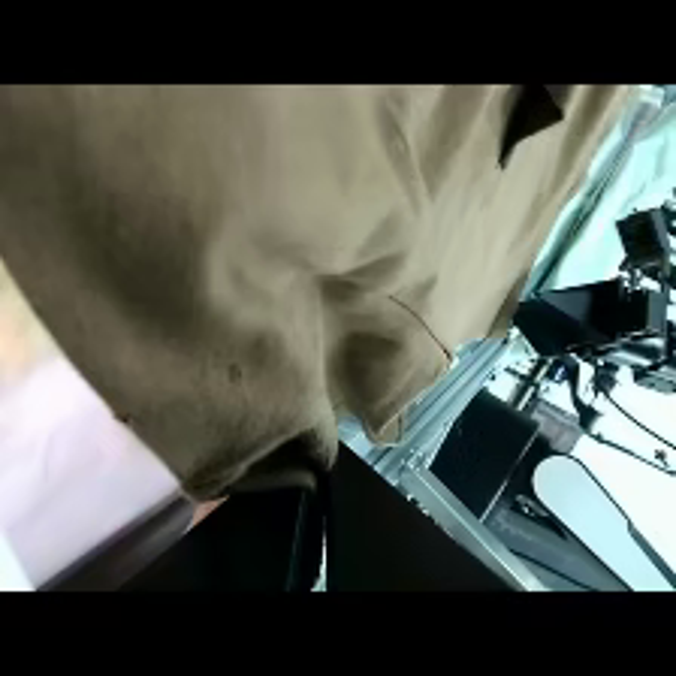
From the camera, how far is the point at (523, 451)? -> 0.693m
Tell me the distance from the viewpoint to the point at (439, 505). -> 0.550m
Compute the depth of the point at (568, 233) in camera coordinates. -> 0.853m
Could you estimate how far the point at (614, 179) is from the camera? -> 0.840m
